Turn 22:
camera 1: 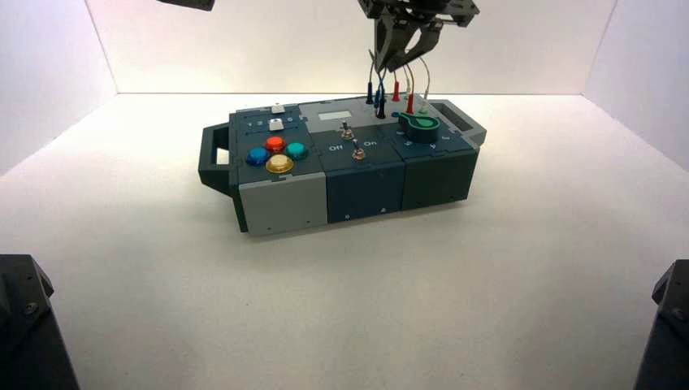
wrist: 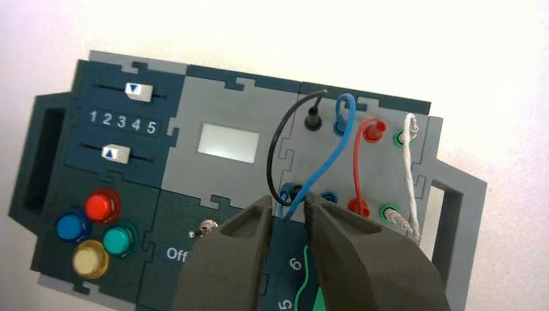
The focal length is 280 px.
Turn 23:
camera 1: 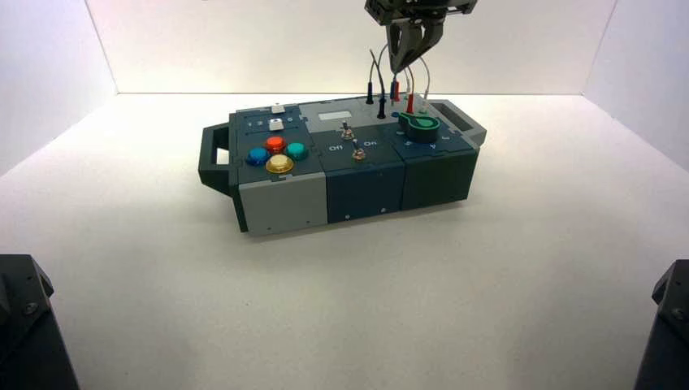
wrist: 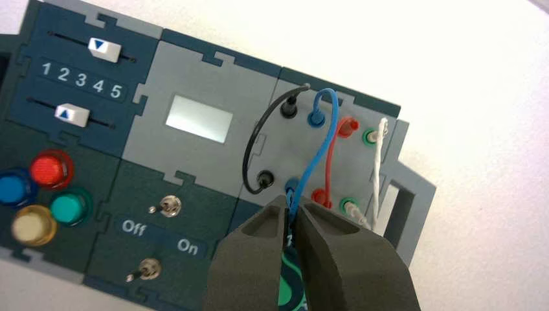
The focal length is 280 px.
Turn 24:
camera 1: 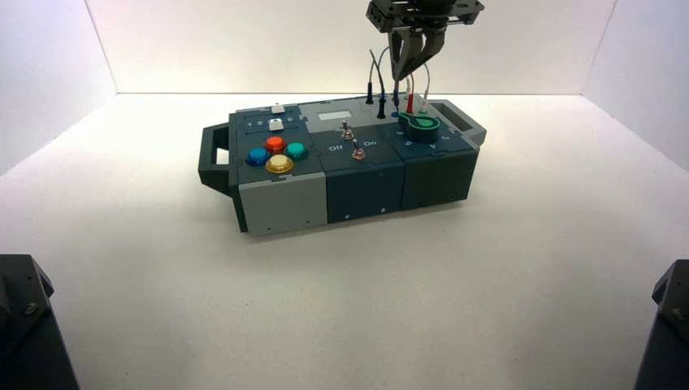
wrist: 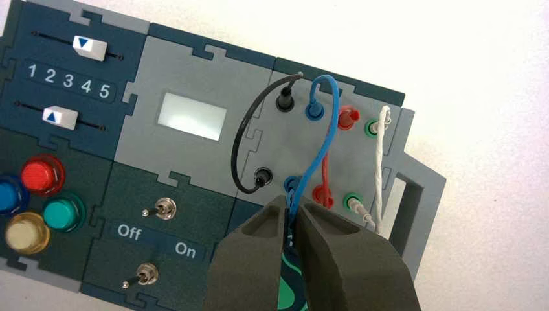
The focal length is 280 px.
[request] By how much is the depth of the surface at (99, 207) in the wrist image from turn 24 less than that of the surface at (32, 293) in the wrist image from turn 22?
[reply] 12.8 centimeters.
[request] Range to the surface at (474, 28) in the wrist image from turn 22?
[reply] 27.8 centimeters.
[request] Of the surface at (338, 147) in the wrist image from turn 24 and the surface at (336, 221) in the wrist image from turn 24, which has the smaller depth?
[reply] The surface at (336, 221) in the wrist image from turn 24.
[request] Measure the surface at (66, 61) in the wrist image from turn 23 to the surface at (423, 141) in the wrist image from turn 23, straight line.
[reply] 34.5 centimeters.
